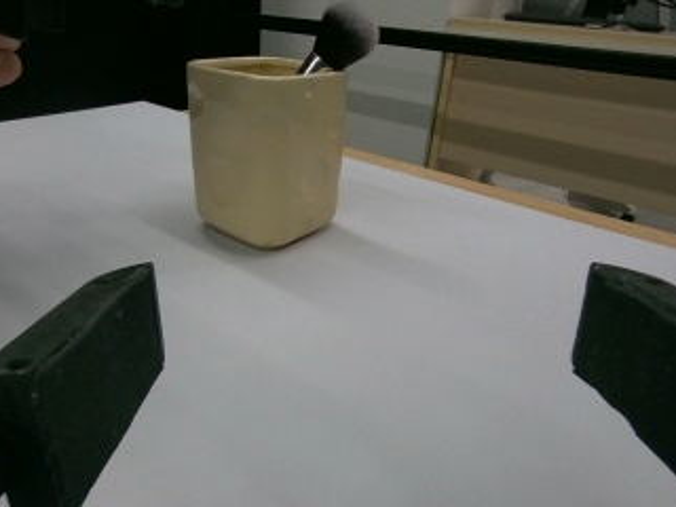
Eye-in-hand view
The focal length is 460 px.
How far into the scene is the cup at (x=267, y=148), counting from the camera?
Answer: Somewhere near 26.1 cm.
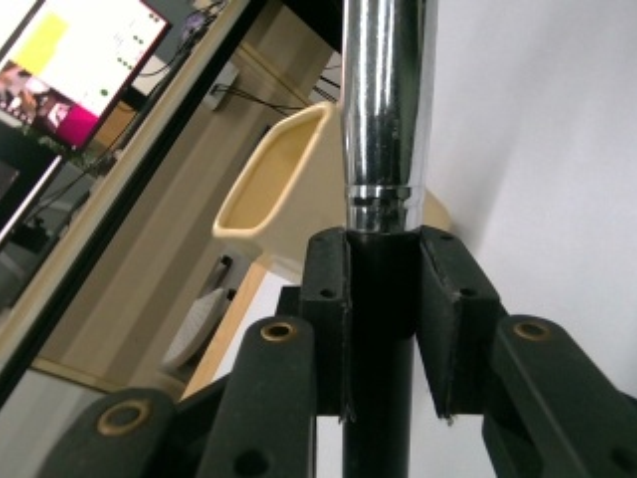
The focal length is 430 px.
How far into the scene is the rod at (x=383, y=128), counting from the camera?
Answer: Somewhere near 8.8 cm.
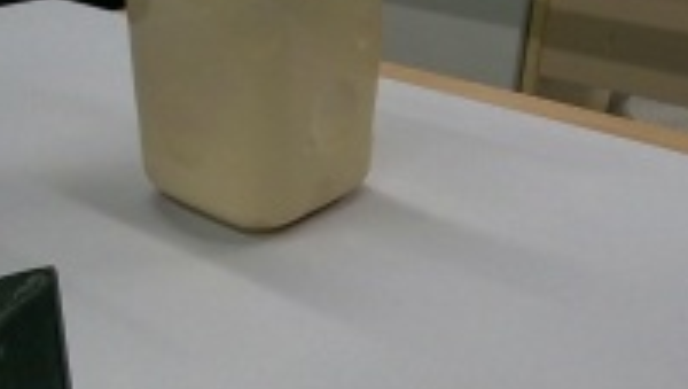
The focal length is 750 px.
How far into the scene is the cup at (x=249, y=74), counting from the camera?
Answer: Somewhere near 26.7 cm.
